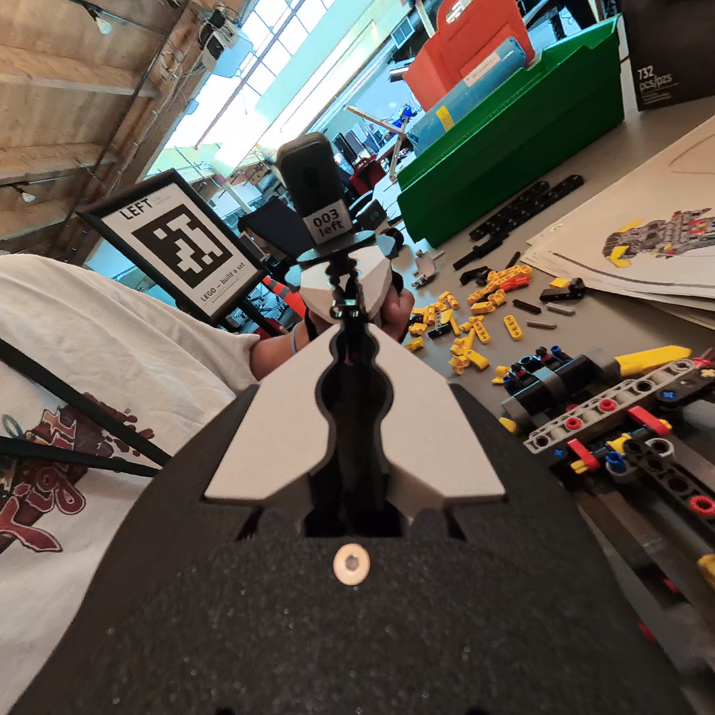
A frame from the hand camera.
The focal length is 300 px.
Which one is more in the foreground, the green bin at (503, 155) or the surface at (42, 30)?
the green bin at (503, 155)
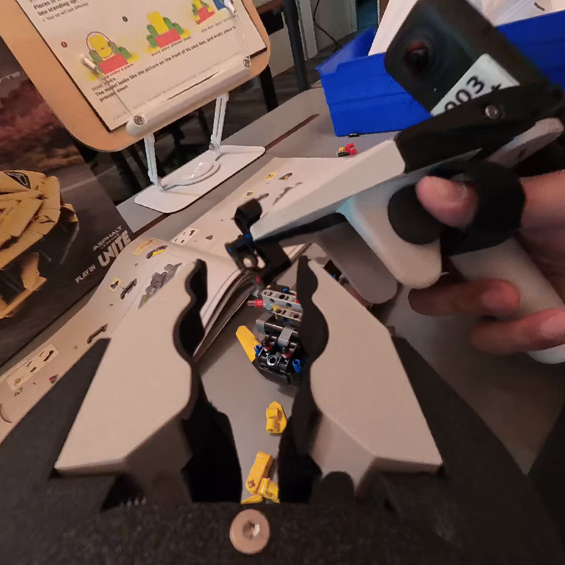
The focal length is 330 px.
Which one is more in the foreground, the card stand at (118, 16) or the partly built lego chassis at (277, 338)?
the partly built lego chassis
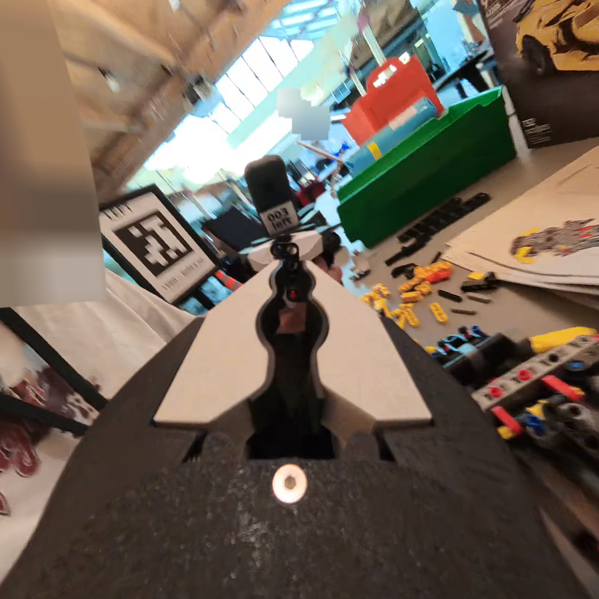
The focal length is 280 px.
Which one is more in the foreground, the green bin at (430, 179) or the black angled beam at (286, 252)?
the black angled beam
